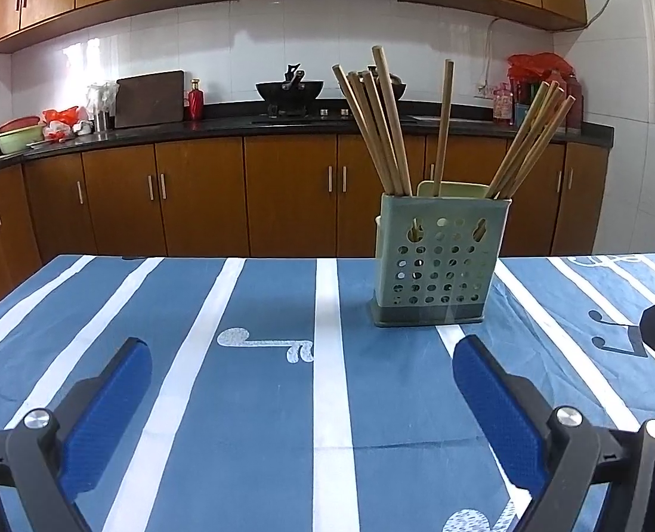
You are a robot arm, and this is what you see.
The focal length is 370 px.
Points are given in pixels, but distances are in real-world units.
| the spot at (70, 181) distance from the spot at (416, 318) | 1.65 m |
| the spot at (368, 306) z-depth | 0.43 m |
| camera range to the spot at (416, 318) | 0.39 m |
| more distant: the spot at (553, 55) or the spot at (70, 181) | the spot at (553, 55) |
| estimated depth of the spot at (292, 316) | 0.40 m |
| 3D distance between the spot at (292, 316) and the spot at (26, 229) | 1.74 m |
